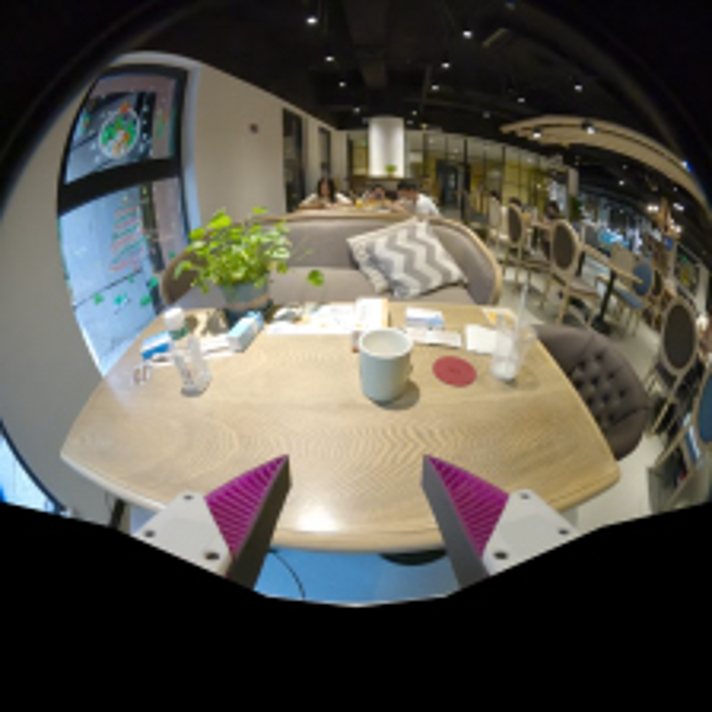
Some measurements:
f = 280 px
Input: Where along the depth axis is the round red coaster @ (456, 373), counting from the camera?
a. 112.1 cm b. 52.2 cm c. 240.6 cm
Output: b. 52.2 cm
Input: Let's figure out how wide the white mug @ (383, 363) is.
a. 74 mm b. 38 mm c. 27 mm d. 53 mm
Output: a. 74 mm
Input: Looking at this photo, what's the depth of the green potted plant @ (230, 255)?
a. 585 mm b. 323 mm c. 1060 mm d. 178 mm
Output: a. 585 mm
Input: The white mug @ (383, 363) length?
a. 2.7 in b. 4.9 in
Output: b. 4.9 in
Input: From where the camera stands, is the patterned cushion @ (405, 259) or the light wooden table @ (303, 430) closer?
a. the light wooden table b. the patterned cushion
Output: a. the light wooden table
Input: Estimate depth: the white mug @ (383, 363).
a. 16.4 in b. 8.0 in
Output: a. 16.4 in
